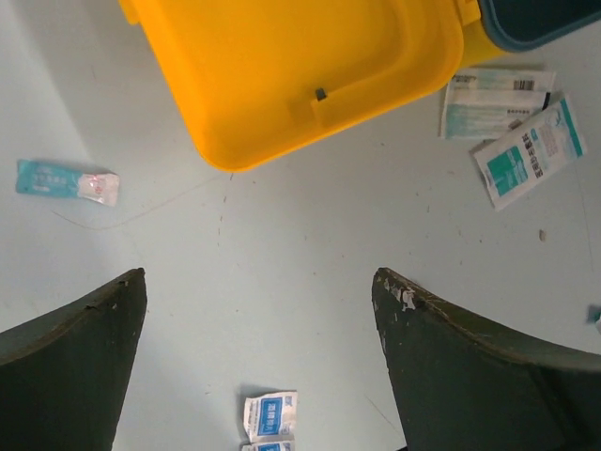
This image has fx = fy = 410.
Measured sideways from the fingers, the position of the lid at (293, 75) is 2.1 centimetres right.
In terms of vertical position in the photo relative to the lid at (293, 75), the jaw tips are further down.
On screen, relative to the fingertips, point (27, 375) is lower.
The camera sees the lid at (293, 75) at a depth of 24.5 centimetres.
